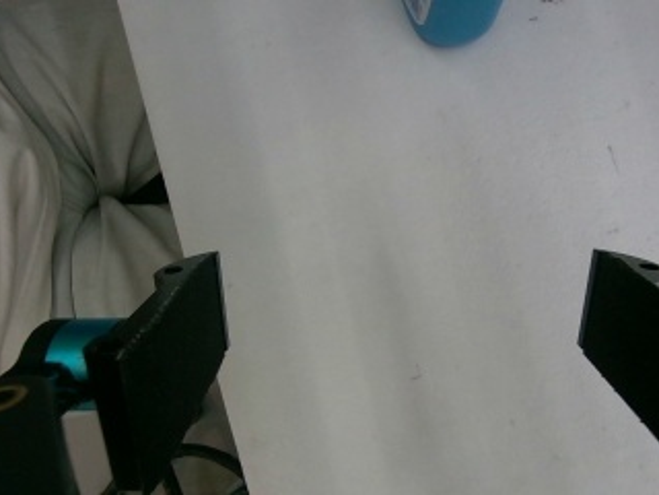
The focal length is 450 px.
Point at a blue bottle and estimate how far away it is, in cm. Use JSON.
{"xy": [452, 21], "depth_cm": 22.5}
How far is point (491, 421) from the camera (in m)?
0.23
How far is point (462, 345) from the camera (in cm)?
23.4
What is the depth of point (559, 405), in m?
0.23
